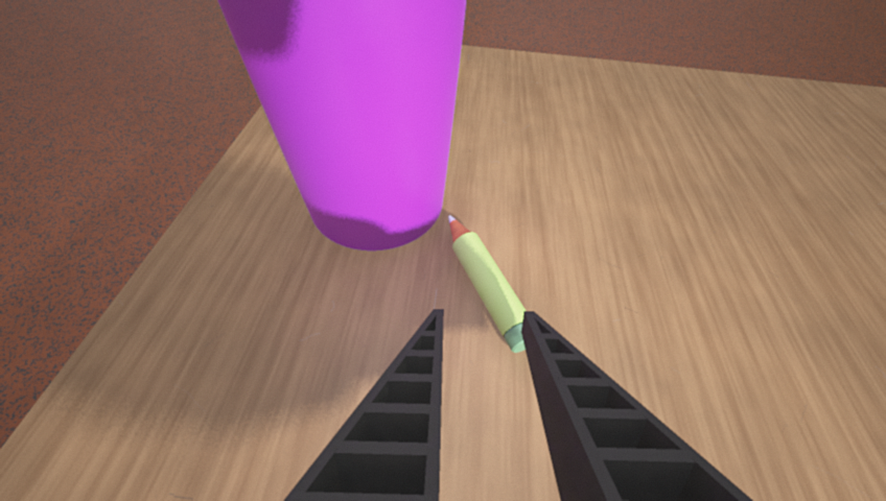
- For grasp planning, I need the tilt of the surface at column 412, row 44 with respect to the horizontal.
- 89°
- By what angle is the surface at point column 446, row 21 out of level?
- 89°
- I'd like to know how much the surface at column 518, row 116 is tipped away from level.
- 0°
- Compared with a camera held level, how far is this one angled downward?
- 53°
